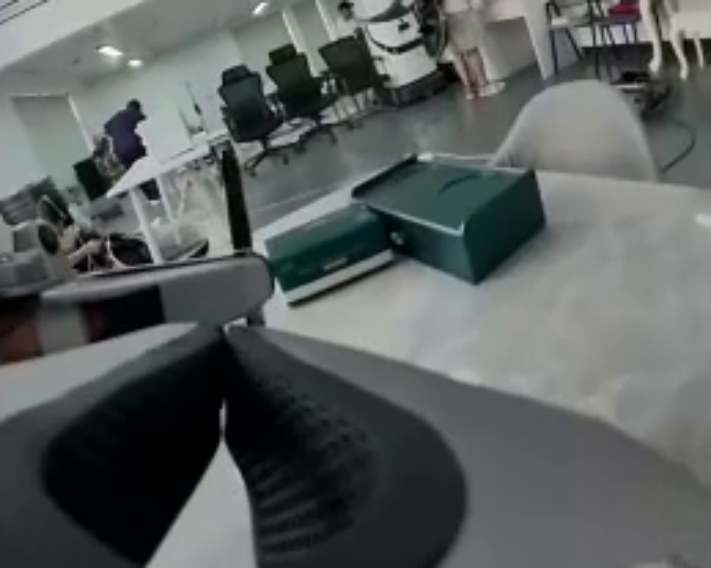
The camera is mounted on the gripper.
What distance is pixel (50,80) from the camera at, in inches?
Roughly 168.5 in.
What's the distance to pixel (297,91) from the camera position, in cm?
Roughly 409.1 cm.
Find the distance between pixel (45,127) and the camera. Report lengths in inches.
Roughly 177.9 in.
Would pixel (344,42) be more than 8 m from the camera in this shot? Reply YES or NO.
NO.
